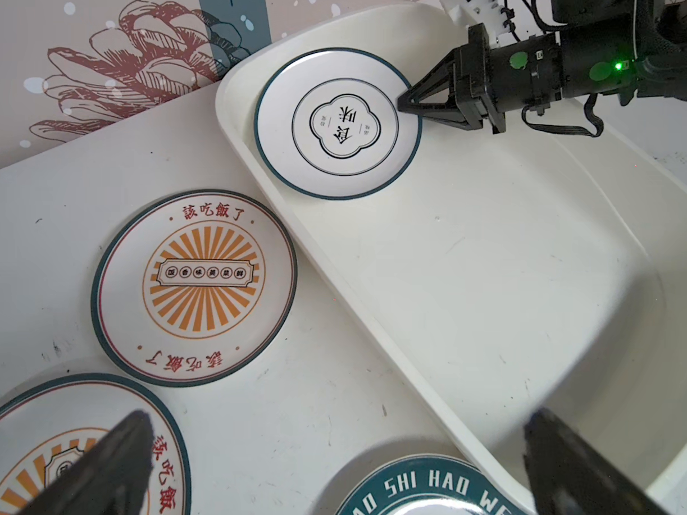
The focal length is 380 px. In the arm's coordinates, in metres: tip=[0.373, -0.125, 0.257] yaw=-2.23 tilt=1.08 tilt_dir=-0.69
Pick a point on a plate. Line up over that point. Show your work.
Plate: at (335, 137)
Where the gripper would land: (313, 476)
Offset right in the image ≈ 0.015 m
Offset up in the image ≈ 0.313 m
Image right, in the arm's axes = (cos(yaw), sin(yaw)) = (cos(-2.23), sin(-2.23)) = (-0.612, -0.790)
Image up, in the arm's axes = (-sin(yaw), cos(yaw)) = (0.790, -0.612)
Move = offset right * image right + offset up * image up = 0.015 * (-0.612, -0.790) + 0.313 * (0.790, -0.612) = (0.238, -0.203) m
Target = tip + move = (0.373, -0.125) + (0.238, -0.203) = (0.611, -0.328) m
Length of the move = sqrt(0.238^2 + (-0.203)^2) = 0.313 m
Lined up before the move (within 0.02 m)? 0.313 >= 0.02, so no
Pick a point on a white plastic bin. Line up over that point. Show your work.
White plastic bin: at (537, 273)
Where the gripper would land: (313, 476)
Offset right in the image ≈ 0.227 m
Offset up in the image ≈ 0.163 m
Image right, in the arm's axes = (cos(yaw), sin(yaw)) = (cos(-2.23), sin(-2.23)) = (-0.612, -0.790)
Image up, in the arm's axes = (-sin(yaw), cos(yaw)) = (0.790, -0.612)
Move = offset right * image right + offset up * image up = 0.227 * (-0.612, -0.790) + 0.163 * (0.790, -0.612) = (-0.010, -0.279) m
Target = tip + move = (0.373, -0.125) + (-0.010, -0.279) = (0.363, -0.404) m
Length of the move = sqrt((-0.010)^2 + (-0.279)^2) = 0.279 m
Lined up before the move (within 0.02 m)? 0.279 >= 0.02, so no
